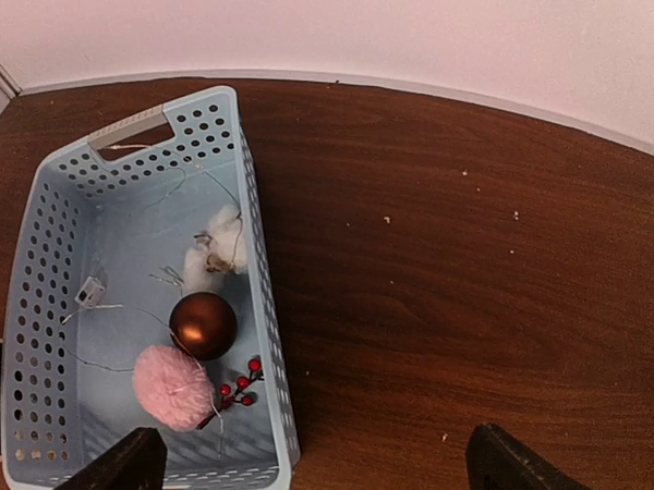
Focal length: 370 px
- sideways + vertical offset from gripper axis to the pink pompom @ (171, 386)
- In the gripper frame, pointing the fingers straight at the pink pompom @ (171, 386) calls for a shift of 9.2 cm to the left and 7.6 cm down.
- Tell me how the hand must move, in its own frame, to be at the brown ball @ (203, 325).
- The TCP reaches the brown ball @ (203, 325) after a tool-frame translation of 7.3 cm to the left, 4.9 cm down and 13.5 cm forward.
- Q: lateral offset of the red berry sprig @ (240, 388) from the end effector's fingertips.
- For the red berry sprig @ (240, 388): 5.1 cm to the left.
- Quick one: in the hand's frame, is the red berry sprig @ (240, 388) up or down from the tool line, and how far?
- The gripper's vertical error to the red berry sprig @ (240, 388), expressed in its own frame, is 9.3 cm down.
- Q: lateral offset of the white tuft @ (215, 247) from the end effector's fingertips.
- For the white tuft @ (215, 247): 7.2 cm to the left.
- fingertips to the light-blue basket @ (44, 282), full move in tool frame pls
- The fingertips will meet the light-blue basket @ (44, 282) after a gripper-frame move of 23.3 cm to the left, 3.9 cm down and 16.8 cm forward.
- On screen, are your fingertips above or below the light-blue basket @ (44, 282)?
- The fingertips appear below the light-blue basket @ (44, 282) in the picture.
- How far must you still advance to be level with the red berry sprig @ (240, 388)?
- It's 12.2 cm.
